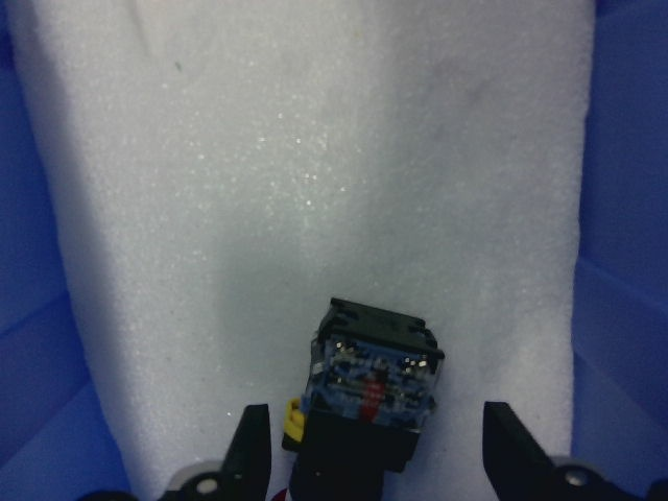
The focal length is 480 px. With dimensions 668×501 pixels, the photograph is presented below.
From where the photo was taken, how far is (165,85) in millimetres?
143

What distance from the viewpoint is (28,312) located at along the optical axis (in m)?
0.14

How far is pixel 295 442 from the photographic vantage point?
0.468 ft

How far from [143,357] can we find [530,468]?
122 millimetres

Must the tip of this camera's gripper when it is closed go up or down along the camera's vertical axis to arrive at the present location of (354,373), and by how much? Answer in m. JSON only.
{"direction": "up", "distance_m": 0.023}

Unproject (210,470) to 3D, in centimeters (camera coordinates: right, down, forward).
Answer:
(-2.9, 5.0, 11.2)

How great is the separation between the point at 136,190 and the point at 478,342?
12.1 cm

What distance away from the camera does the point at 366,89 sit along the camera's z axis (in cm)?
14.3

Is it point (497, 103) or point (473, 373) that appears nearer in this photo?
point (497, 103)

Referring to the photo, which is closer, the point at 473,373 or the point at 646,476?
the point at 646,476

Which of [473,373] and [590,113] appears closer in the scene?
[590,113]

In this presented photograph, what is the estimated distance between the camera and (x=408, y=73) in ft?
0.46

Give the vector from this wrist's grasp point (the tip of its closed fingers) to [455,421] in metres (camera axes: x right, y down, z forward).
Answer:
(0.029, 0.002, 0.009)

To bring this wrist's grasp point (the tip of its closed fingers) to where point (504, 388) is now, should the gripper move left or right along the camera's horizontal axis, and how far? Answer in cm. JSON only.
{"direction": "right", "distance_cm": 4.5}

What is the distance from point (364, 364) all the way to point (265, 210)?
0.184ft

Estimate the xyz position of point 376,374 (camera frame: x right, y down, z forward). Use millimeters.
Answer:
(11, 34, 137)

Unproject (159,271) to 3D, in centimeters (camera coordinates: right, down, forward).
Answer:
(-5.7, 0.6, 15.6)

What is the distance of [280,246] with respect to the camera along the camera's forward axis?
154 mm

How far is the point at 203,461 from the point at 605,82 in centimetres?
17.7

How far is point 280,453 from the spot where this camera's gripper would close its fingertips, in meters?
0.04

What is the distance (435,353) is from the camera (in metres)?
0.14

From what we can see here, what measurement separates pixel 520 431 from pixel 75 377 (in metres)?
0.14

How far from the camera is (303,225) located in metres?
0.15

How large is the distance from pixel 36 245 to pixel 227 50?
82 millimetres

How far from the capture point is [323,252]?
0.15 metres
